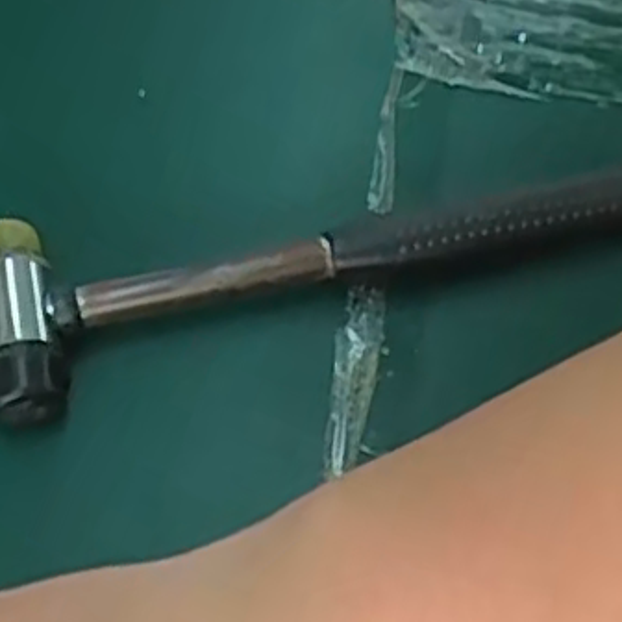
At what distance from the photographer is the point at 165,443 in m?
0.330

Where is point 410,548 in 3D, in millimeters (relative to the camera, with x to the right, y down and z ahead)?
(23, 54, 253)

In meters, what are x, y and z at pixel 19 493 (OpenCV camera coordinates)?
(-0.085, 0.053, 0.319)

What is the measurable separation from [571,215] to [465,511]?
12.1 cm

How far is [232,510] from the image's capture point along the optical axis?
1.082 ft

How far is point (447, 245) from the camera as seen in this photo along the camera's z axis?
1.105ft

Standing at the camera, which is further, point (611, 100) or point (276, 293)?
point (611, 100)

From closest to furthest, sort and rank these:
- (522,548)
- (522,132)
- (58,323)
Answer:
(522,548) → (58,323) → (522,132)

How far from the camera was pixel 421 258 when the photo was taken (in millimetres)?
337

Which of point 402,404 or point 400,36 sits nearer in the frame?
point 402,404

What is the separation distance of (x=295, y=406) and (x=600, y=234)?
0.364ft

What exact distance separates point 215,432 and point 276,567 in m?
0.079

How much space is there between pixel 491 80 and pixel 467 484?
172 millimetres

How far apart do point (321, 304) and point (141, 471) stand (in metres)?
0.073

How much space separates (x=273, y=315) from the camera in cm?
33.5

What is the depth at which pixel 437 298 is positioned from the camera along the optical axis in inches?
13.43

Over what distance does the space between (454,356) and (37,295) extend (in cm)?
12.7

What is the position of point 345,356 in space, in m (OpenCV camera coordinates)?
(0.010, 0.014, 0.332)

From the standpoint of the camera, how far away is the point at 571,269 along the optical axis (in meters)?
0.349

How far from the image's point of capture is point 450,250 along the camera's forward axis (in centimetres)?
33.7

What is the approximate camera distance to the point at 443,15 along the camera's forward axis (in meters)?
0.395

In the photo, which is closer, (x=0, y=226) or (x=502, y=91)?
(x=0, y=226)

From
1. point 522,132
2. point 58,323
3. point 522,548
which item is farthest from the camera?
point 522,132
